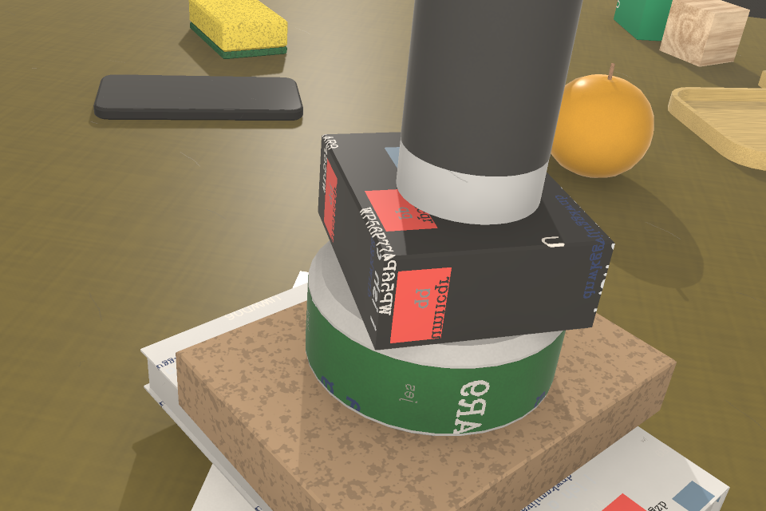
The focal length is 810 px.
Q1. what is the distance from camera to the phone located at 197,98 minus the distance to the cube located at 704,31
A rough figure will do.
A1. -183 mm

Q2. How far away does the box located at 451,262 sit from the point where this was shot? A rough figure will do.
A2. 215 mm

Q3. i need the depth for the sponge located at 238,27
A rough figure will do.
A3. 671 mm

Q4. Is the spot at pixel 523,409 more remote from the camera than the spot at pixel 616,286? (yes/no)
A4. No

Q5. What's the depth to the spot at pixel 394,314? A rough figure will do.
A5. 219 mm

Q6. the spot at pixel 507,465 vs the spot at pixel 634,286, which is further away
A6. The spot at pixel 634,286

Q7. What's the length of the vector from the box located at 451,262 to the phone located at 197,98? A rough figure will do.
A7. 412 mm

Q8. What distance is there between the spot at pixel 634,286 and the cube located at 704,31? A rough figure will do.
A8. 434 mm

